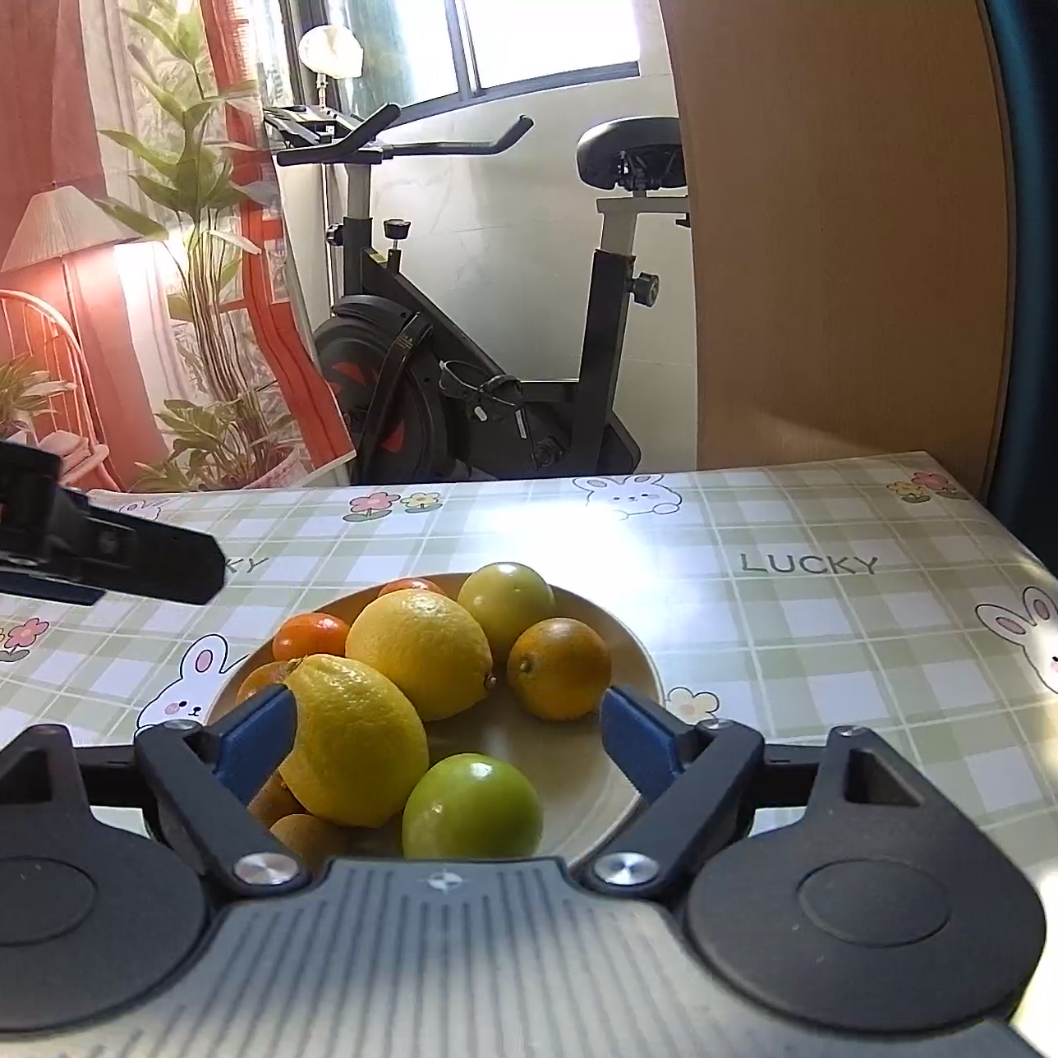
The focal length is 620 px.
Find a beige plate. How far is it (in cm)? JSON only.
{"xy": [579, 784], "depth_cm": 20.9}
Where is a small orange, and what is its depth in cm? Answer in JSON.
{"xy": [315, 632], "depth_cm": 27.4}
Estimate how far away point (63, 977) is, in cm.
3.5
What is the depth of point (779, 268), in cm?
43.4
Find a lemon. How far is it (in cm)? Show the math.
Location: (415, 636)
Opposite edges: (371, 603), (483, 697)
Size in pixels = √((483 − 371)² + (697 − 603)²) = 146 px
Actual size ≈ 5.9 cm
Distance from the camera = focal length × actual size ÷ size in pixels = 620 × 5.9 ÷ 146 = 25.1 cm
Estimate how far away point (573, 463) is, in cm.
105.3
